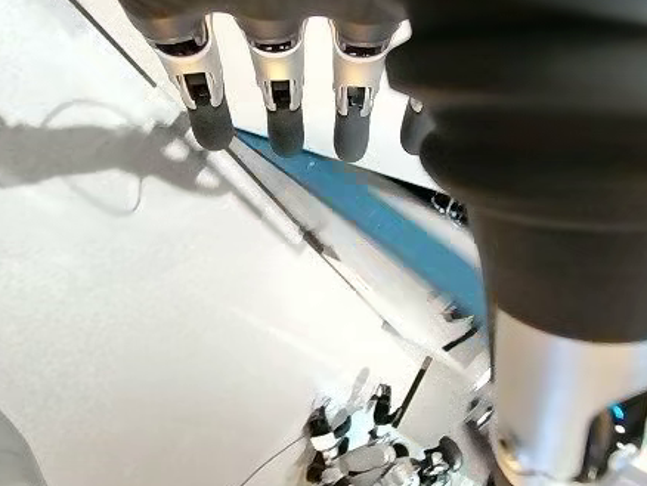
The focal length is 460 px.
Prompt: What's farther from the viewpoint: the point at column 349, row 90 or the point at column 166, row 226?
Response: The point at column 166, row 226.

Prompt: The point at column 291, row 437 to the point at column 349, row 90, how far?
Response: 56.3 inches.

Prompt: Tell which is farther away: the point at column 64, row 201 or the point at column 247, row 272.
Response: The point at column 247, row 272.

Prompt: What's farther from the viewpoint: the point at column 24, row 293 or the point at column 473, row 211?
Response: The point at column 24, row 293.

